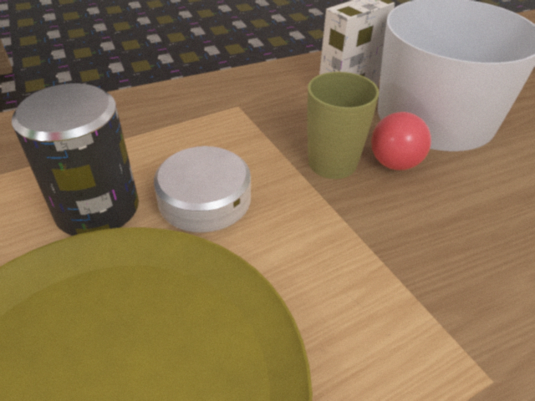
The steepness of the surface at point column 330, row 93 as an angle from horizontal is 87 degrees.
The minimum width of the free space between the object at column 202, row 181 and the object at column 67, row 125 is 1.7 cm.
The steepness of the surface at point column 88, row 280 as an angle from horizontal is 0 degrees.
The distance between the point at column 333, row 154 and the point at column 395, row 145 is 5.8 cm.
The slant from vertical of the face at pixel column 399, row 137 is 41 degrees.
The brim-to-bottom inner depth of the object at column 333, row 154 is 7.8 cm.
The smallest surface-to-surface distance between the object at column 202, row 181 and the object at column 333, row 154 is 6.7 cm.
